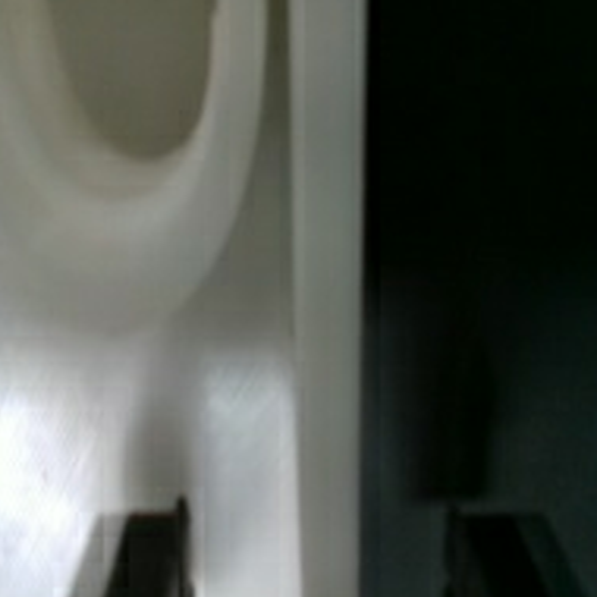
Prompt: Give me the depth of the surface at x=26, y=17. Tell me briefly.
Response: Close to 7.3 cm.

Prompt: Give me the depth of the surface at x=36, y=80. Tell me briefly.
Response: Close to 7.4 cm.

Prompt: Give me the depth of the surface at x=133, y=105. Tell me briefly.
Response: Close to 7.8 cm.

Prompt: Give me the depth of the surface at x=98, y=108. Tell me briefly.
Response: Close to 7.8 cm.

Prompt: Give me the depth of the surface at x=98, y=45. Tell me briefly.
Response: Close to 7.6 cm.

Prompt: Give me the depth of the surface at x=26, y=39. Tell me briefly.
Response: Close to 7.3 cm.

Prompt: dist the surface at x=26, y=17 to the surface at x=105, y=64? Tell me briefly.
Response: 1.1 cm or so.

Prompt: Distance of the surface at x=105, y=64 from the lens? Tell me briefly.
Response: Around 7.7 cm.

